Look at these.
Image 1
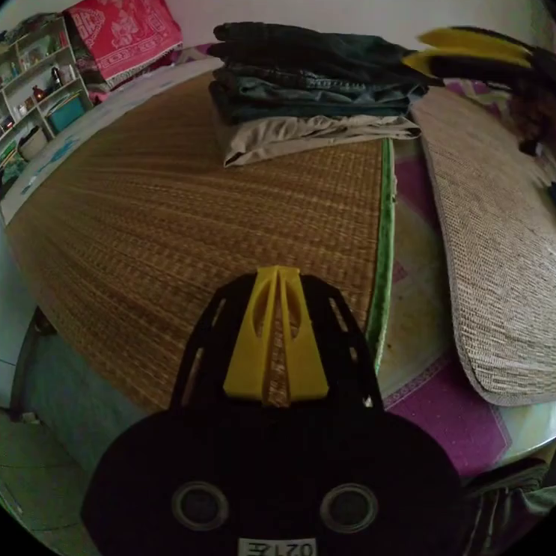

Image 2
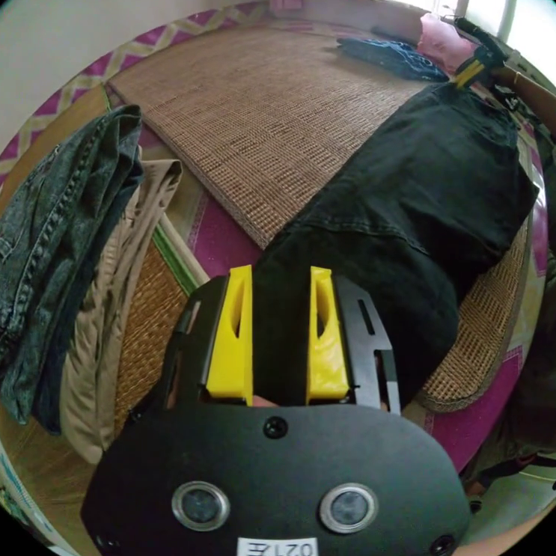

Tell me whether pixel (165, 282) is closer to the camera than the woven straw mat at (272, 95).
Yes
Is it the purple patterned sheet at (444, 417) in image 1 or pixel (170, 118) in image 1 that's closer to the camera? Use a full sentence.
Of the purple patterned sheet at (444, 417) in image 1 and pixel (170, 118) in image 1, the one in front from the camera's view is the purple patterned sheet at (444, 417) in image 1.
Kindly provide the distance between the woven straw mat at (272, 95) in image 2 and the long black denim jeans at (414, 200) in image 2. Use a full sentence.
A string stretched from the woven straw mat at (272, 95) in image 2 to the long black denim jeans at (414, 200) in image 2 would measure 0.374 m.
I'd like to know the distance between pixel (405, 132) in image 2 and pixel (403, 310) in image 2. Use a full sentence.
The 3D distance between pixel (405, 132) in image 2 and pixel (403, 310) in image 2 comes to 0.320 m.
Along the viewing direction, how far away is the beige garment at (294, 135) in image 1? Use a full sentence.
Along the camera's viewing axis, the beige garment at (294, 135) in image 1 is 0.299 m out.
